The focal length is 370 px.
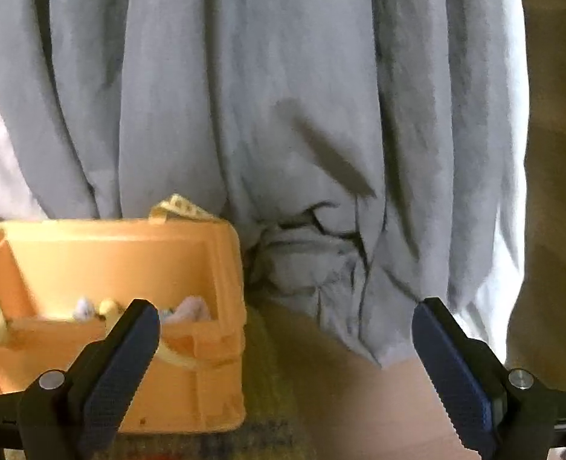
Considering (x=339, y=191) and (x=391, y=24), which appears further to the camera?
(x=339, y=191)

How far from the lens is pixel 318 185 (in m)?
0.47

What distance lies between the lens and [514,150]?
0.34m

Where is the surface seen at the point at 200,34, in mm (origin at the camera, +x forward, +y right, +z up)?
(355, -90, 209)

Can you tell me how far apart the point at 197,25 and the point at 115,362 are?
0.37 m

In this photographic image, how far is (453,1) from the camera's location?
10.68 inches

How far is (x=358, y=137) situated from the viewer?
1.206 feet

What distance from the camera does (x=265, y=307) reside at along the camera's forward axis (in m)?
0.52

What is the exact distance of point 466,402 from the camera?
7.1 centimetres

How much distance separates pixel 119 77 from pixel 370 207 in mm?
342

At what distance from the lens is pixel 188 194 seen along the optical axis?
450 mm

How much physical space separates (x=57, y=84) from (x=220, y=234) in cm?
27.3

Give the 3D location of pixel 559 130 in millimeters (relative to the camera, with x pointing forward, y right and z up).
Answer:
(298, 288, 97)

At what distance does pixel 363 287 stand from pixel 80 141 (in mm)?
411

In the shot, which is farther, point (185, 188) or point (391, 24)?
point (185, 188)

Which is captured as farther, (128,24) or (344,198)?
(344,198)

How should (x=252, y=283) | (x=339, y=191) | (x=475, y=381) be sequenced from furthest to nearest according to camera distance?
(x=252, y=283), (x=339, y=191), (x=475, y=381)

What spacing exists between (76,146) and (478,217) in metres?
0.47

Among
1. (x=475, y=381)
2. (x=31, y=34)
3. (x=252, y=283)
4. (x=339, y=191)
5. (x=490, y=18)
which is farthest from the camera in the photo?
(x=252, y=283)

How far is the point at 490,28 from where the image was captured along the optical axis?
26.9 centimetres

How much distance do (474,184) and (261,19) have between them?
0.916 feet

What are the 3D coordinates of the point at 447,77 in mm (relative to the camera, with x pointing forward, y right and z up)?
(281, 143, 129)

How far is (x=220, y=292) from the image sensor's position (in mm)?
314
